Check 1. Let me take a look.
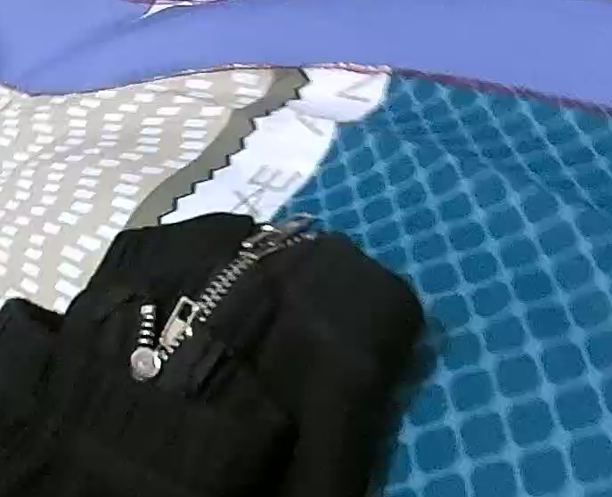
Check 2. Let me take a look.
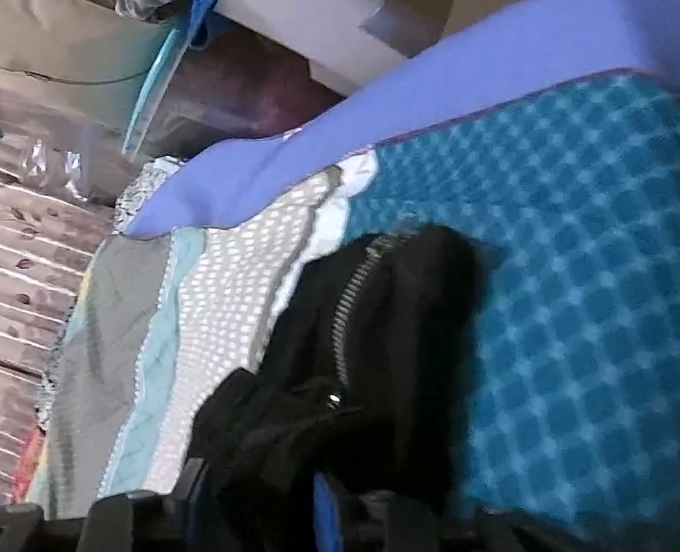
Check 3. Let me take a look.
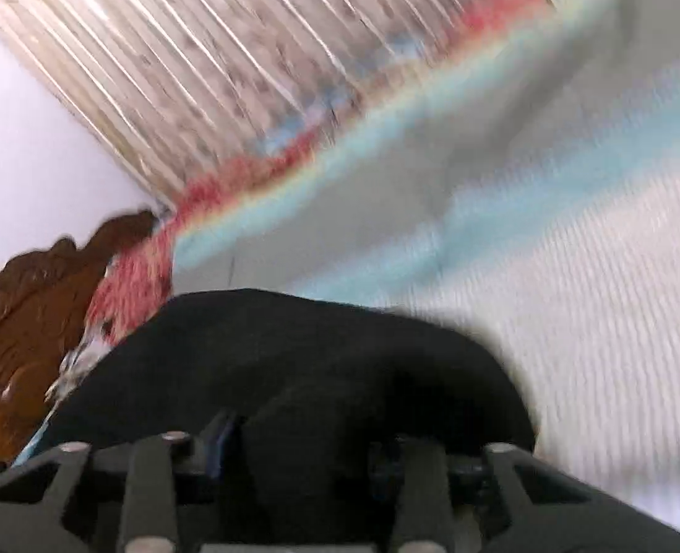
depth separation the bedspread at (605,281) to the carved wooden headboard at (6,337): 76.1 centimetres.
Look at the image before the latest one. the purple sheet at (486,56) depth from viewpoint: 25.3 centimetres.
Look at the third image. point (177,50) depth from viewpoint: 130.4 centimetres.
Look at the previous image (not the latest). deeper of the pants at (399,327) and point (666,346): The pants at (399,327).
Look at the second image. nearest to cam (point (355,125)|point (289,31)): Point (355,125).
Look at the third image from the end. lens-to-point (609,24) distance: 23.7 centimetres.
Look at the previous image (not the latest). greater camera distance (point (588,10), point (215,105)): Point (215,105).
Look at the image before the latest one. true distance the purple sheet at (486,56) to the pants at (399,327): 16.0 centimetres.
